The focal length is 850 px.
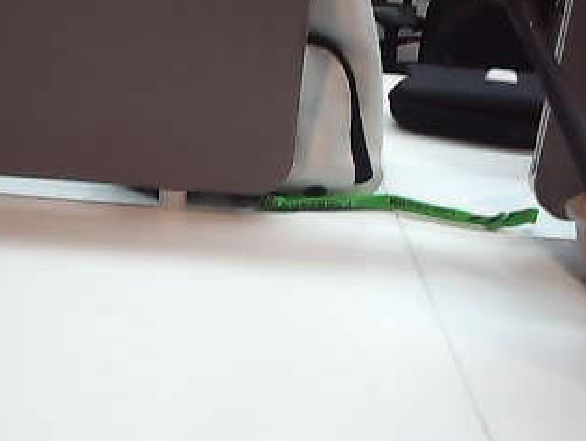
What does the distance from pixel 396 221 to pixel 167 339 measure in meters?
0.303

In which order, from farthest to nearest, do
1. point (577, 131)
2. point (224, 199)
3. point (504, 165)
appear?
point (504, 165)
point (224, 199)
point (577, 131)

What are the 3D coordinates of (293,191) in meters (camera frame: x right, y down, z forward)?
(0.001, -0.026, 0.779)

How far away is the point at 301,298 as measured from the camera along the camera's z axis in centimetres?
59.8

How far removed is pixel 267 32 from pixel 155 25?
90 millimetres

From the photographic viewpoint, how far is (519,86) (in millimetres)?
1115

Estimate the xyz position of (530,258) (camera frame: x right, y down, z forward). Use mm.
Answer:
(191, 31, 715)

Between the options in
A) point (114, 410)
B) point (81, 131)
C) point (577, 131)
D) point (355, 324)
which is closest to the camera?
point (114, 410)

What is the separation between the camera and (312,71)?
0.754 metres

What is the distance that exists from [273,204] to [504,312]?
230 mm

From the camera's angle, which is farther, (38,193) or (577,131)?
(38,193)

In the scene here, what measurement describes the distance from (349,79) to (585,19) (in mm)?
193

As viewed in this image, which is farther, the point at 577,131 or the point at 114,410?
the point at 577,131

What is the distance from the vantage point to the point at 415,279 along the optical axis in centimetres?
65.2

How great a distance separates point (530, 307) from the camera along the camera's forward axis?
0.628 m

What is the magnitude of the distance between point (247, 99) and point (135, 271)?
182 mm

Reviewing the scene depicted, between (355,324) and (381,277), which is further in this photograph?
(381,277)

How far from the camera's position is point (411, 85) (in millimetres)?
1083

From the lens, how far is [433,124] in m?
1.063

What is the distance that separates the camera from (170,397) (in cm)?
46.1

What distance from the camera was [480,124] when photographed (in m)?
1.043

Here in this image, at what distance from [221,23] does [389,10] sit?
10.224 feet

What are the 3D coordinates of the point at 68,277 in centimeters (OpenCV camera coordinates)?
(-15.8, 4.0, 58.5)
